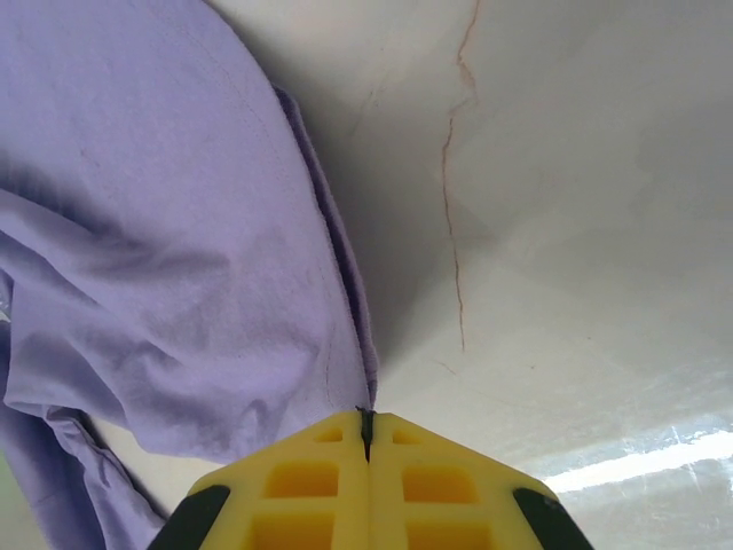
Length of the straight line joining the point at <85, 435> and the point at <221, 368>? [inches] 8.7 inches.
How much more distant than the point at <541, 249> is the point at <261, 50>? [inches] 1.6 inches.
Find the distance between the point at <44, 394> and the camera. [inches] 12.4 inches.
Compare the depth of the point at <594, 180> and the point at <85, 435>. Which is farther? The point at <85, 435>.
